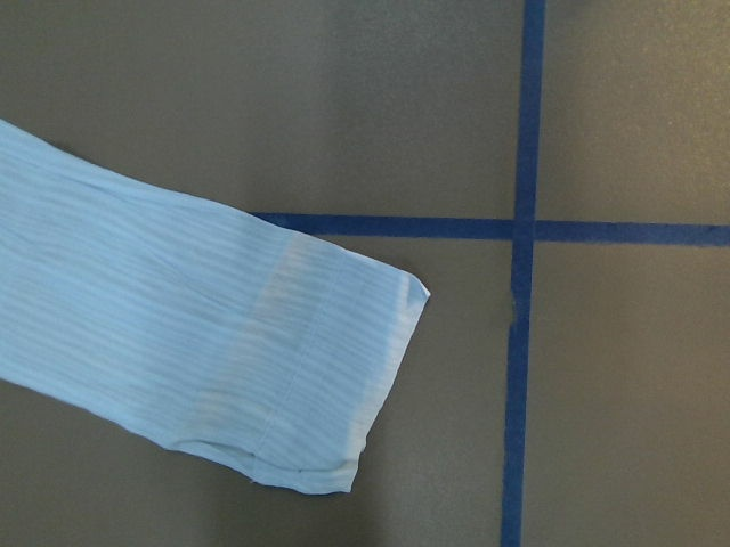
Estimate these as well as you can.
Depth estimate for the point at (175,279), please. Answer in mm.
Around 262 millimetres
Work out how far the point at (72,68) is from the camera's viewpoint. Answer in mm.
Around 265 millimetres
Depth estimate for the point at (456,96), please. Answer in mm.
Around 254 millimetres
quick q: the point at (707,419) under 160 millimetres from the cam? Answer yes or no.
No
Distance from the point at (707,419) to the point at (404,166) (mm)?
Around 191 millimetres
